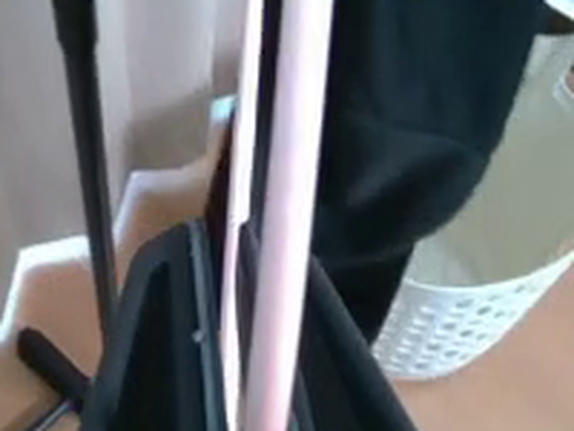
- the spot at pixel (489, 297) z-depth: 1.11 m.
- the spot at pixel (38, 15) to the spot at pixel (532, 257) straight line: 0.73 m.
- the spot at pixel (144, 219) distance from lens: 1.40 m.
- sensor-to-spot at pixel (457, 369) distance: 1.34 m.
